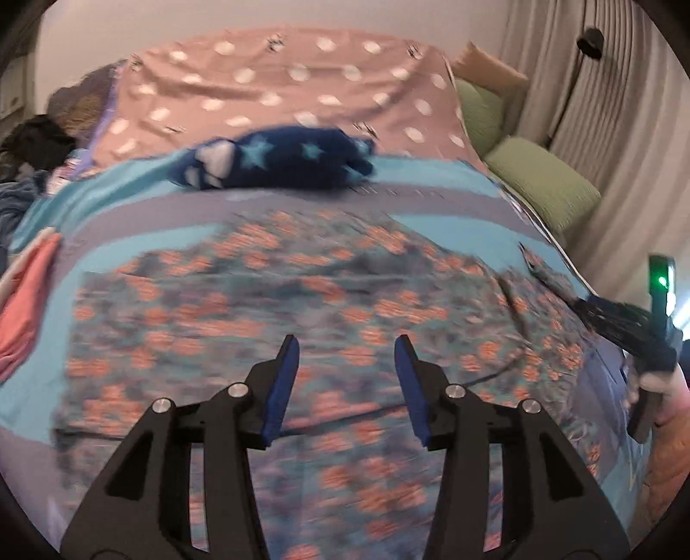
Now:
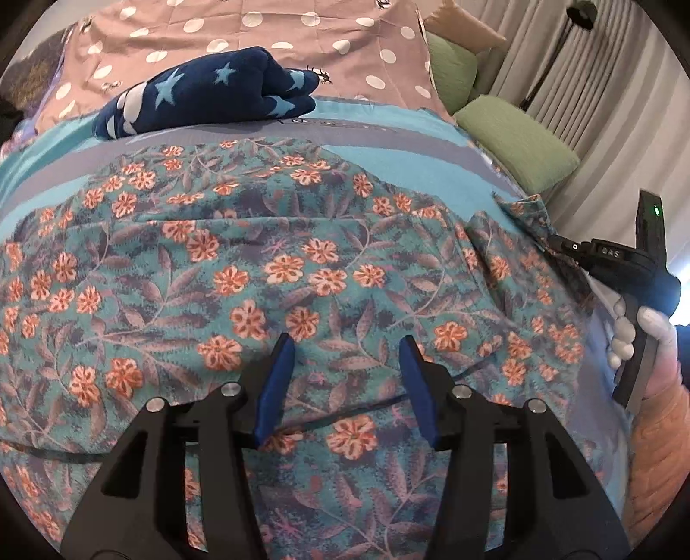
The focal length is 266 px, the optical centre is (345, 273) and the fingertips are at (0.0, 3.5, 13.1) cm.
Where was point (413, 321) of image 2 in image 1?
[467, 340]
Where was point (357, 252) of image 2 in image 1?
[430, 298]
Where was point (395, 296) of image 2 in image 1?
[456, 326]
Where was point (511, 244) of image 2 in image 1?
[531, 286]
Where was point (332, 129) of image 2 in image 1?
[396, 199]
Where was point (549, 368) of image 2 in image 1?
[555, 372]
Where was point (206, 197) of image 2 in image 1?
[324, 259]
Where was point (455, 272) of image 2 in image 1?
[491, 309]
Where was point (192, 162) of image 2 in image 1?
[303, 229]
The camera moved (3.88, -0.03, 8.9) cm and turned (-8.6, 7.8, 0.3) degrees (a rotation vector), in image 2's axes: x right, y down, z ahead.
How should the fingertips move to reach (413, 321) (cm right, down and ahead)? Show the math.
In image 1: (467, 340)
Lens distortion: too large to triangulate
Depth by eye ≈ 13.9 cm
Right of the camera ≈ 3.7 cm
Down from the camera ≈ 2.6 cm
From the fingertips = (right, down, depth) − fingertips = (3.7, 2.6, 13.9) − (0.0, 3.5, 13.1) = (3.7, -0.9, 0.8) cm
Would closing now pinch that exact spot? maybe
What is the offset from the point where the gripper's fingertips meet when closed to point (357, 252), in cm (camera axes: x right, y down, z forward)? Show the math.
In image 1: (430, 298)
Lens distortion: too large to triangulate
Depth by eye ≈ 15.8 cm
Right of the camera = (x − centre x) × depth / focal length = (357 − 345) × 15.8 / 266 = 0.7 cm
Down from the camera = (y − centre y) × depth / focal length = (252 − 273) × 15.8 / 266 = -1.2 cm
From the fingertips = (right, down, depth) − fingertips = (0.7, -1.2, 15.8) − (0.0, 3.5, 13.1) = (0.7, -4.7, 2.7) cm
Would closing now pinch that exact spot? no
